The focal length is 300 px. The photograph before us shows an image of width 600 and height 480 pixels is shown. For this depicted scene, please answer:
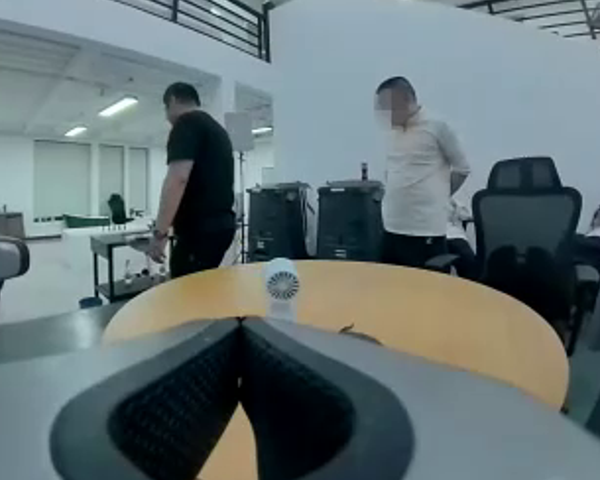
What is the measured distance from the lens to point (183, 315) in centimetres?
65.1

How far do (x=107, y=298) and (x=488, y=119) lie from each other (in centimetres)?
349.1

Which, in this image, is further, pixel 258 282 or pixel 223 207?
pixel 223 207

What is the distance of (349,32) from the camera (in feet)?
8.540

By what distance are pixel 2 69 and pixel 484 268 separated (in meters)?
4.284

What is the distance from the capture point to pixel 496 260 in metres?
1.285

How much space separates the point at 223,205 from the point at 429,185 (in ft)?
3.339

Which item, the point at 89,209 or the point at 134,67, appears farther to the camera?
the point at 89,209

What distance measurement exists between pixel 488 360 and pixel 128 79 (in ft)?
12.407

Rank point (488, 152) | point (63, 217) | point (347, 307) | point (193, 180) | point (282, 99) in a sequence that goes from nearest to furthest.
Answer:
point (347, 307)
point (193, 180)
point (488, 152)
point (282, 99)
point (63, 217)

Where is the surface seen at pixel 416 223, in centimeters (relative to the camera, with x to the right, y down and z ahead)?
(60.1, -7.4, 153.2)

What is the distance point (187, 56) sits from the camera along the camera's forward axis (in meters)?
2.276

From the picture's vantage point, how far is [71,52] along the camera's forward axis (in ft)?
6.175

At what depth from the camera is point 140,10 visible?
179.3 centimetres

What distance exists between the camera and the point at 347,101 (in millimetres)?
2764

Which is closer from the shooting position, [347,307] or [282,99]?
[347,307]

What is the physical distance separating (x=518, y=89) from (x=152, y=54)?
10.292 feet

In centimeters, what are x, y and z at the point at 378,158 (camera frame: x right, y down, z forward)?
(75.3, -74.2, 271.3)

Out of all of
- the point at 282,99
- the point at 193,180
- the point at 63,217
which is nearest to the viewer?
the point at 193,180

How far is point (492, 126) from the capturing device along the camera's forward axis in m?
2.215

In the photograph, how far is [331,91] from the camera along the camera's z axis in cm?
282.4

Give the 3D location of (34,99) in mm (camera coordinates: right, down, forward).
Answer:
(-3504, -1737, 2679)

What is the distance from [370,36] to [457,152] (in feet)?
6.348
